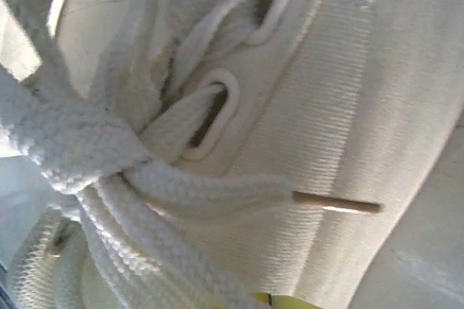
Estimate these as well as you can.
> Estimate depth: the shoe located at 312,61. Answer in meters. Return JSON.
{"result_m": 0.086}
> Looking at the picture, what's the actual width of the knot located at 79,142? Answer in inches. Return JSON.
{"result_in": 0.7}
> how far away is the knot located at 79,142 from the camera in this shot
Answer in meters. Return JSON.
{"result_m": 0.077}
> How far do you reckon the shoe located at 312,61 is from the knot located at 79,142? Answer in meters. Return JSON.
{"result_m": 0.048}
